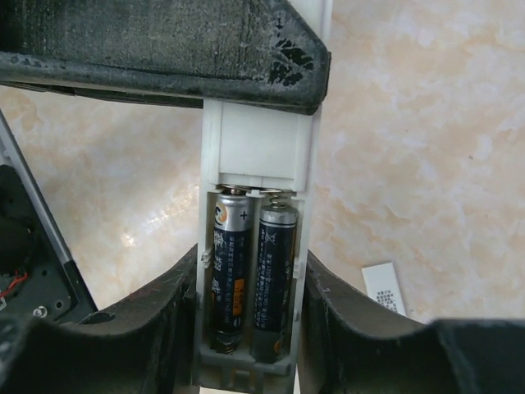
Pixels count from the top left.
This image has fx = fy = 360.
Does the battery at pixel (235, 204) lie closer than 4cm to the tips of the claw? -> no
